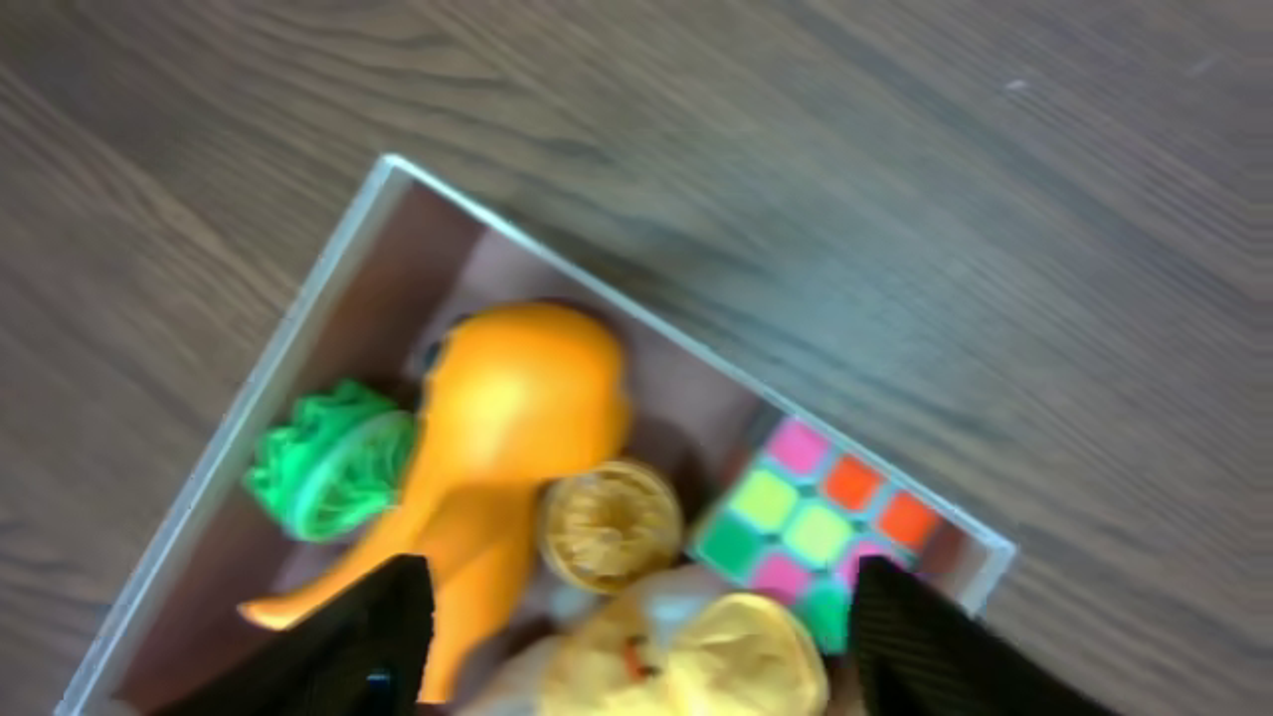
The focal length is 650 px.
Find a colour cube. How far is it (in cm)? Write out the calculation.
Pixel: (816, 522)
Endpoints: (770, 594), (867, 460)
Span in pixels = sqrt((867 - 770)^2 + (594 - 460)^2) = 165 px
Real span ≈ 5.0 cm
Distance = focal length * real span / span in pixels = 650 * 5.0 / 165 = 19.7 cm
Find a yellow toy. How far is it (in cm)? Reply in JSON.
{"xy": [727, 653], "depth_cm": 19.0}
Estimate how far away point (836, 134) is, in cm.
24.7
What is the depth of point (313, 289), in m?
0.175
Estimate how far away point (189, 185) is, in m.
0.275
